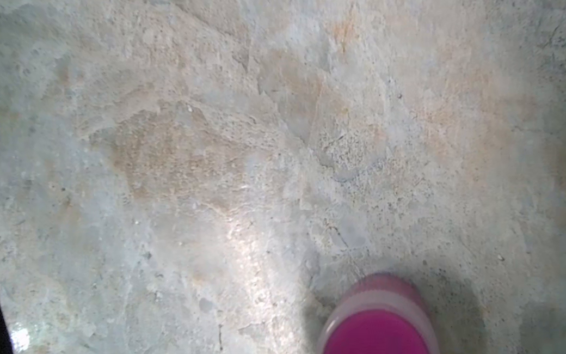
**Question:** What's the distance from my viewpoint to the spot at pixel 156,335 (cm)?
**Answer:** 14.9

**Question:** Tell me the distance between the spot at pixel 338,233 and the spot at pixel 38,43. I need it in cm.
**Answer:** 14.1

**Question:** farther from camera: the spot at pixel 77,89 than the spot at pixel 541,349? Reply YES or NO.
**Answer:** YES

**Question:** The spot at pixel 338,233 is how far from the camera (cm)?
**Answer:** 13.1

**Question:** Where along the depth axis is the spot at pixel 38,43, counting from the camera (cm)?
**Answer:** 17.1

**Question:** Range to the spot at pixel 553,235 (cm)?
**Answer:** 10.9

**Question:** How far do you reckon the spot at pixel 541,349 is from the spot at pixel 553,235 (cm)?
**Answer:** 3.6

